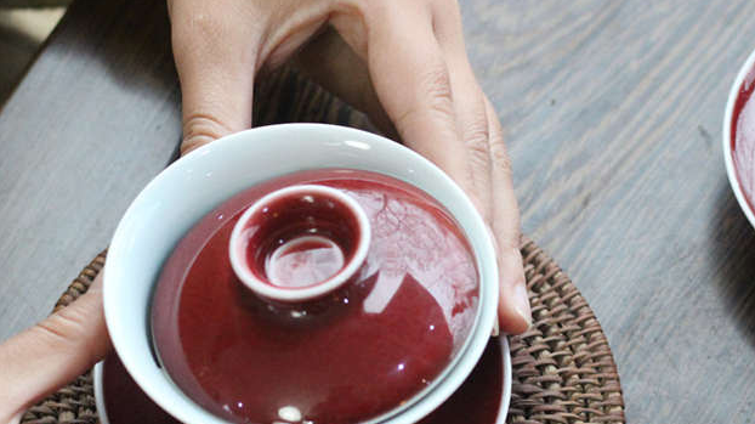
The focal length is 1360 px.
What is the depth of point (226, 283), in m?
0.322
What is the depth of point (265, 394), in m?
0.316
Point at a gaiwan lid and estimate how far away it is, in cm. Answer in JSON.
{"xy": [316, 303], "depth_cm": 31.3}
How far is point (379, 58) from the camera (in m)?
0.413
